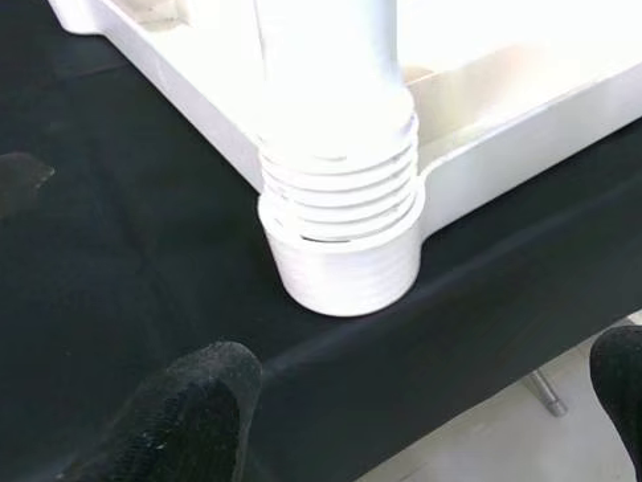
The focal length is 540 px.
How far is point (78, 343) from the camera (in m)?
0.215
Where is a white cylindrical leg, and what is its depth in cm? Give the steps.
Pixel: (343, 193)
Opposite edges: (260, 147), (417, 141)
Size in the image = √((417 − 260)² + (147 − 141)²) = 157 px
Physical size ≈ 5.0 cm
Distance = focal length × physical size / size in the image = 540 × 5.0 / 157 = 17.2 cm
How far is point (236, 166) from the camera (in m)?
0.270
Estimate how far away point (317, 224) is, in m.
0.182
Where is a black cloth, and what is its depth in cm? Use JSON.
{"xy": [138, 262], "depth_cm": 24.3}
